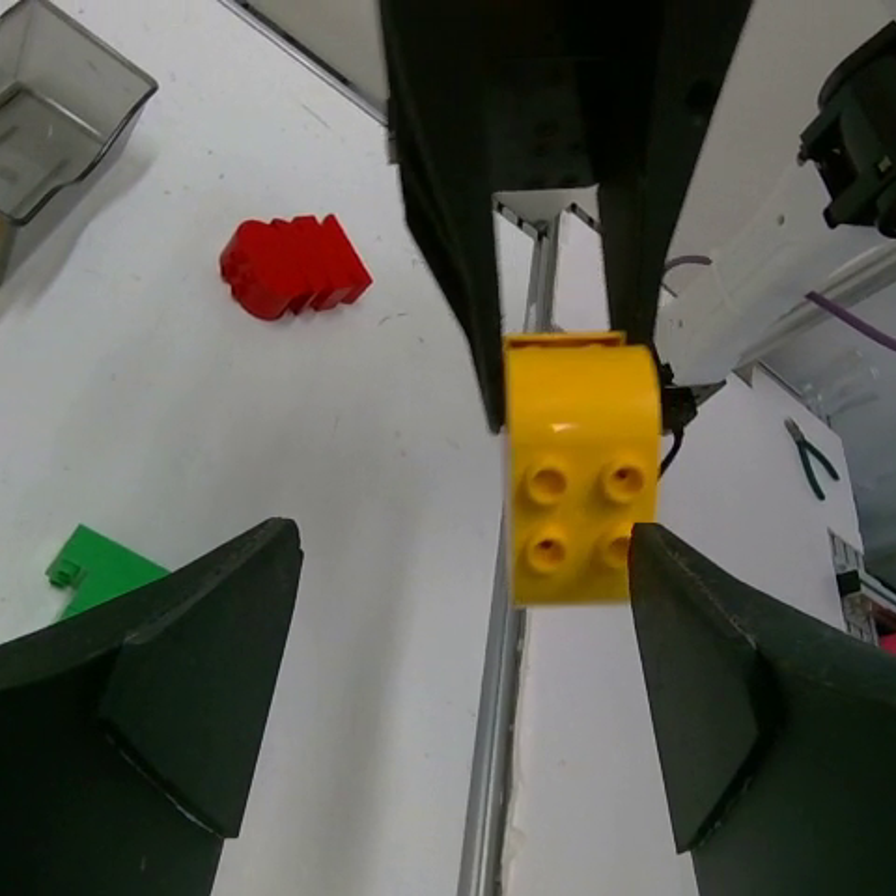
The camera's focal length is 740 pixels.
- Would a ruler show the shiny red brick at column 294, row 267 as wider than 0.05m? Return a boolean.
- true
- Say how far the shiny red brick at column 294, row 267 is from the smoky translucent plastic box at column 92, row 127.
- 0.161m
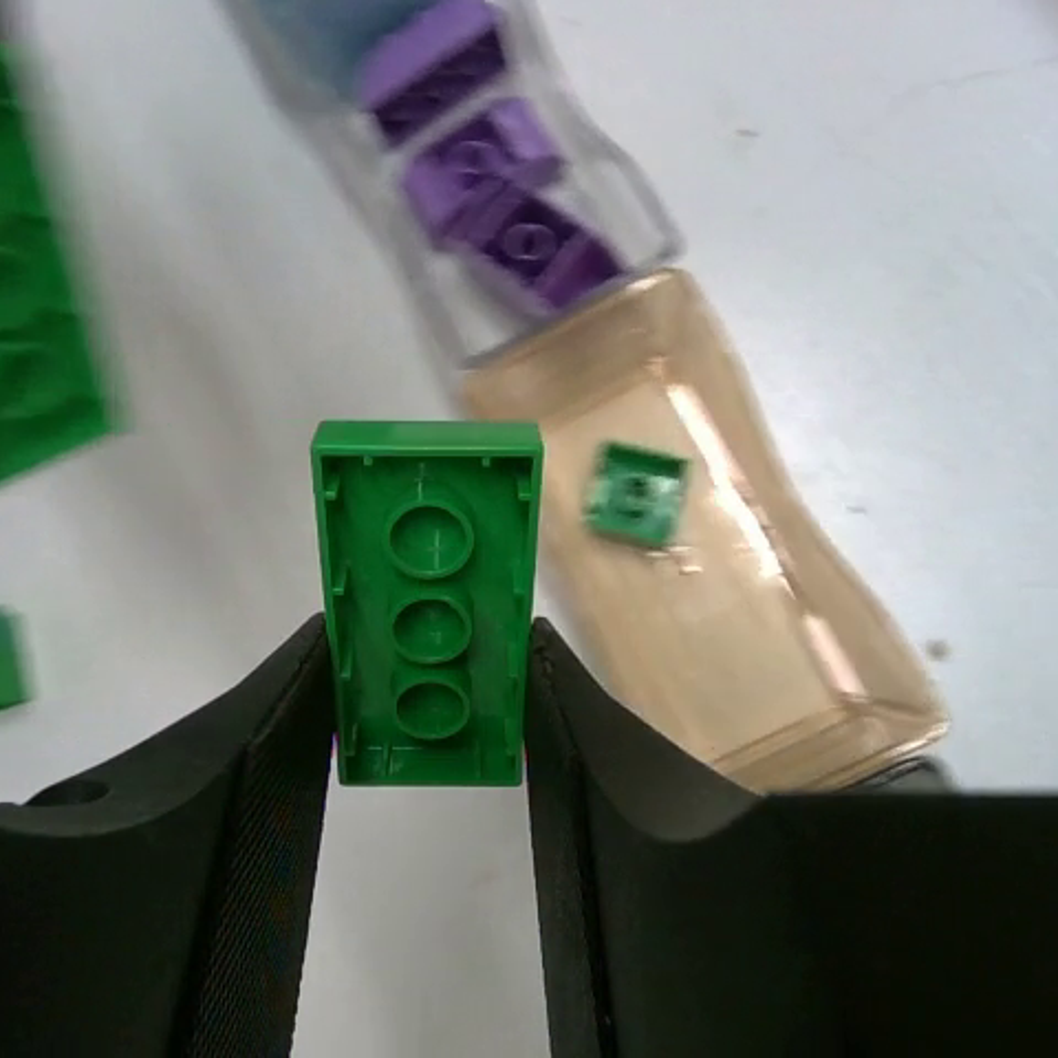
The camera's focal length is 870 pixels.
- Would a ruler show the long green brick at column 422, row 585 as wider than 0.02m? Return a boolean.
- true
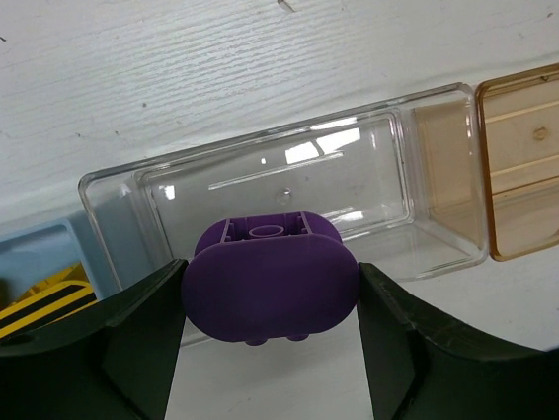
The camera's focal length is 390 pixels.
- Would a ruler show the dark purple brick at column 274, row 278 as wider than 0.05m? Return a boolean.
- true
